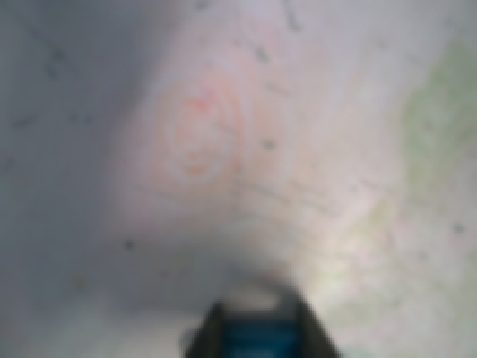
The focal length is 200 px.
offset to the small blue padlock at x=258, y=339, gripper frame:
right 0.0 cm, down 0.3 cm, back 1.0 cm
